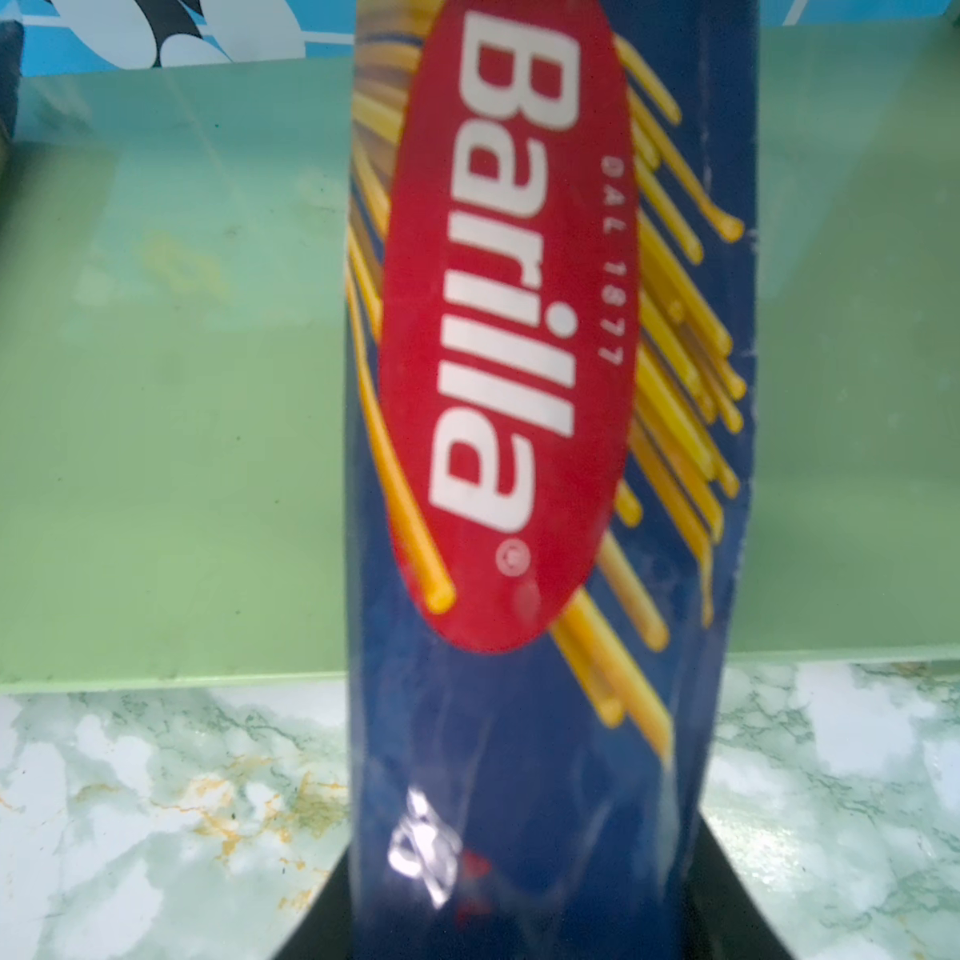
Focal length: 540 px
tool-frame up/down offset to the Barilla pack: 7.8 cm up.
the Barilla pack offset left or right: 0.5 cm to the right.
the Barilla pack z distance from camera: 6.4 cm.
